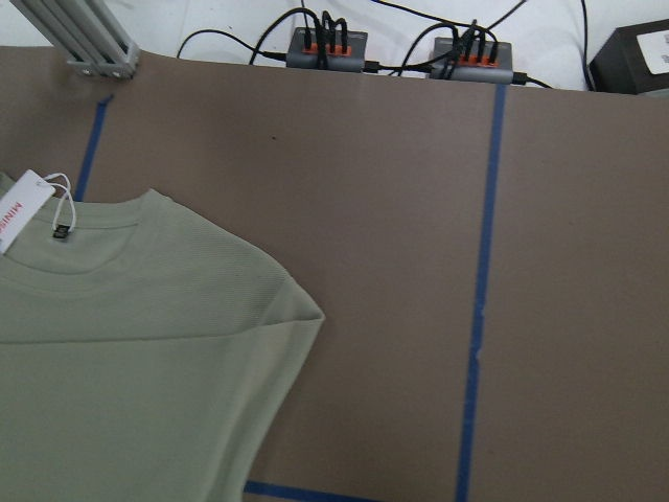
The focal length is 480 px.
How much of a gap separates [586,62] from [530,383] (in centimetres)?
40.5

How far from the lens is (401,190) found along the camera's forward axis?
18.23 inches

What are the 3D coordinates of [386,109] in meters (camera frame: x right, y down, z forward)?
(0.050, -0.140, 0.483)

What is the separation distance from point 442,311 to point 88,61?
424mm

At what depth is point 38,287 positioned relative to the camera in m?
0.462

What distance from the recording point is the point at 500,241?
1.465 ft

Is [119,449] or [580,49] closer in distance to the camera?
[119,449]

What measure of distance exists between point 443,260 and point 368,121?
0.515ft

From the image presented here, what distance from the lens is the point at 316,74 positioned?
0.496 meters

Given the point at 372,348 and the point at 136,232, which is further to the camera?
the point at 136,232

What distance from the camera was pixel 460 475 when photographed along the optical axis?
1.329 feet

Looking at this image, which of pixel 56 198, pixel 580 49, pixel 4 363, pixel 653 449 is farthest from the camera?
pixel 580 49

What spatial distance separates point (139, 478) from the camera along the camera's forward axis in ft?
1.353

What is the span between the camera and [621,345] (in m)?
0.420

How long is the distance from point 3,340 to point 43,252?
3.48 inches

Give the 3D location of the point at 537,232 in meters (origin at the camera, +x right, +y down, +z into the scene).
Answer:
(0.186, -0.015, 0.446)

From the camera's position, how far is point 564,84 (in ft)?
1.912

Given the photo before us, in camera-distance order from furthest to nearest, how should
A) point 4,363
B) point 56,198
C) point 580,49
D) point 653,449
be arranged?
point 580,49 > point 56,198 > point 4,363 > point 653,449

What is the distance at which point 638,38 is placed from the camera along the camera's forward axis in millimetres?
516

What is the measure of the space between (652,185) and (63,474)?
59.1cm

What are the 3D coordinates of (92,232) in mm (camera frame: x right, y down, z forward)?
(-237, -16, 472)

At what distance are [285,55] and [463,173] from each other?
0.284 meters
